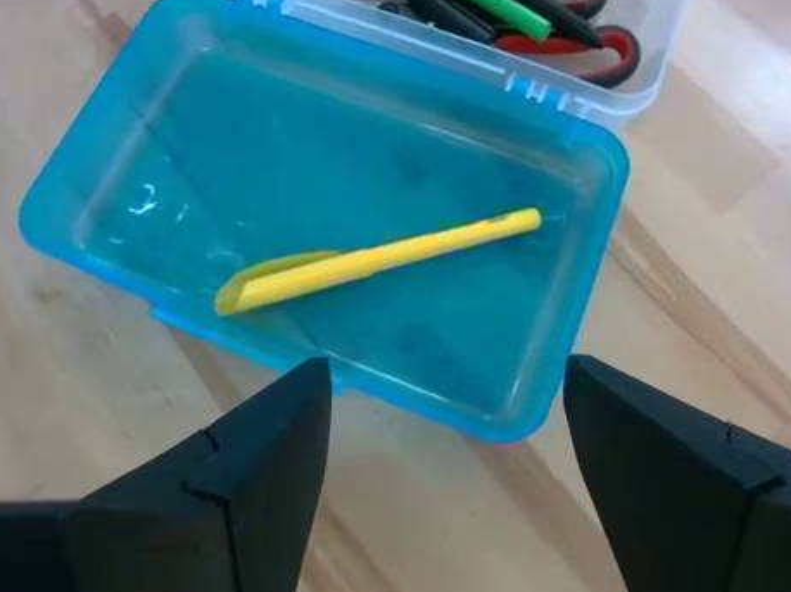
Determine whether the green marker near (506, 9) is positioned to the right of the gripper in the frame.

yes

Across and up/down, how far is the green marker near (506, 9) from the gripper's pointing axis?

right 3.4 cm, up 8.8 cm

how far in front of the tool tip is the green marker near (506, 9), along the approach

approx. 19.4 cm

